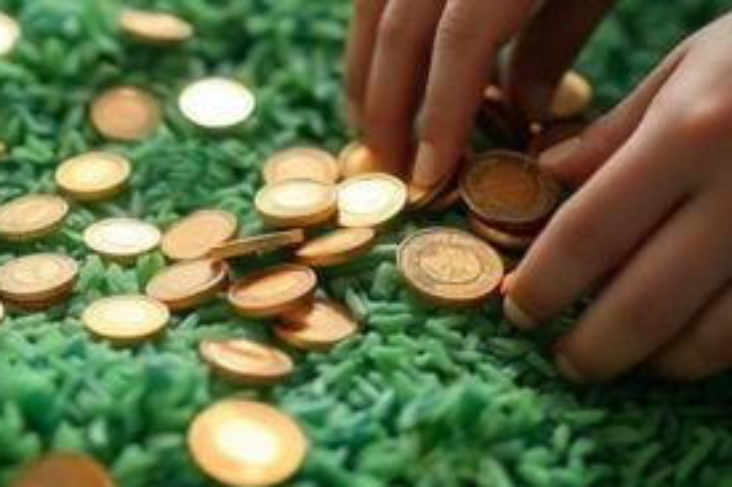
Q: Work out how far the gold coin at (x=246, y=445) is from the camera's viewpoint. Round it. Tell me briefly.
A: The gold coin at (x=246, y=445) lies at roughly 0.66 metres from the camera.
